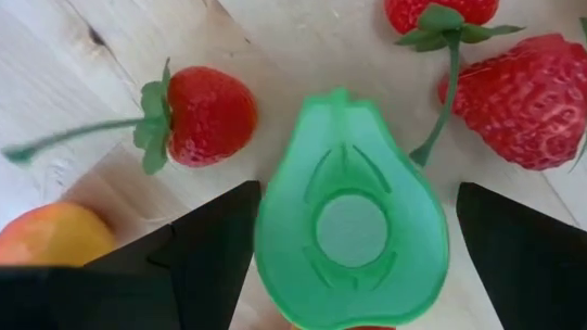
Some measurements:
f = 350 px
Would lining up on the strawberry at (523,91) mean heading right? yes
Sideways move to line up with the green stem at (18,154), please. 10.6 cm to the left
